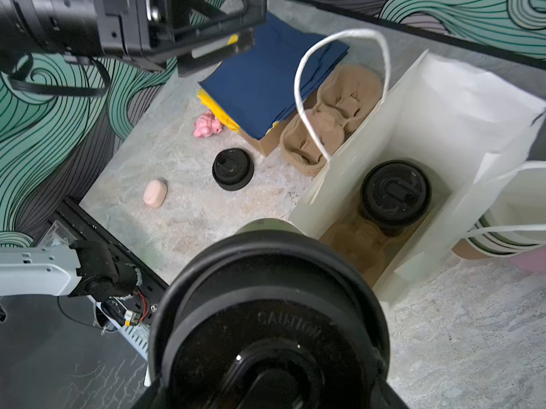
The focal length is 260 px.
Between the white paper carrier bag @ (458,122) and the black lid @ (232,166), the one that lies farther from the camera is the black lid.
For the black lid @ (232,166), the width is 85 mm.
